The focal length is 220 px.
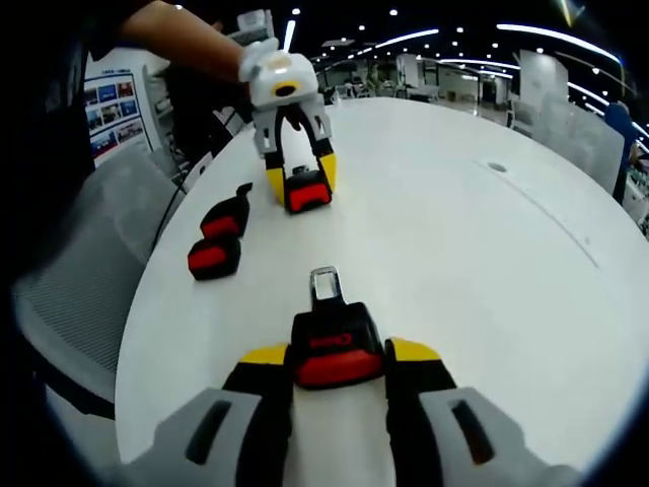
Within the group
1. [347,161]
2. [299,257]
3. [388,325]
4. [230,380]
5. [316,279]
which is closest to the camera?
[230,380]

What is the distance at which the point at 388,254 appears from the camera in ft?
0.589

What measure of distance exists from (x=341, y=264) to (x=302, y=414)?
4.71 inches

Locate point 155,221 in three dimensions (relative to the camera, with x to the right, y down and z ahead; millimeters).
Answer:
(-330, -51, 298)

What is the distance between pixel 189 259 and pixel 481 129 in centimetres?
85.3

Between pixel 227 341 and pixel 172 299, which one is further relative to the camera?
pixel 172 299

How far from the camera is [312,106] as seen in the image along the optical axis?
0.219m

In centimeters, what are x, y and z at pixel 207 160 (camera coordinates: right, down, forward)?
(-58.1, -41.0, 81.6)

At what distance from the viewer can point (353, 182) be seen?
283mm

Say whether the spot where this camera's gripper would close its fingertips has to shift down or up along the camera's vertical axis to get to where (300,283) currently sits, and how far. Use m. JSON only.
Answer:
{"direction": "up", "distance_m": 0.034}

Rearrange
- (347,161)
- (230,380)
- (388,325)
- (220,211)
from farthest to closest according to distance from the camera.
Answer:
1. (347,161)
2. (220,211)
3. (388,325)
4. (230,380)

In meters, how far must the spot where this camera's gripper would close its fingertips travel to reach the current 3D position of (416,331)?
0.052

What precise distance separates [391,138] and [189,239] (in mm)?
449

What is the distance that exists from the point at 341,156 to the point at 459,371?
36.7cm

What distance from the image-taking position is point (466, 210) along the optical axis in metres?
0.208

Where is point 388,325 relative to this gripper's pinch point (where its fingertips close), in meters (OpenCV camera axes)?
(0.034, -0.011, 0.008)

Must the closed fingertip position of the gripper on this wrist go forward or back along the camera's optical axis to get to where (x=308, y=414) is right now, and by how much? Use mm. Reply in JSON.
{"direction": "back", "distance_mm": 29}

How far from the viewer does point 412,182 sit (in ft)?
0.874

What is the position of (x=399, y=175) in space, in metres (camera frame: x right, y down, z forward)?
(0.097, -0.106, 0.286)

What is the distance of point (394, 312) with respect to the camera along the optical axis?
13.9 cm

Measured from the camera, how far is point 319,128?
23.3 cm

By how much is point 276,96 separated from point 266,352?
0.742 ft

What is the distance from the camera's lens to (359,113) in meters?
0.764

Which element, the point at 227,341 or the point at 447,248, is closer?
the point at 227,341

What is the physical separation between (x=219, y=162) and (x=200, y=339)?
53.5 cm

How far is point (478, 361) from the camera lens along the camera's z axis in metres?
0.099

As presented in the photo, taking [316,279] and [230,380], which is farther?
[316,279]
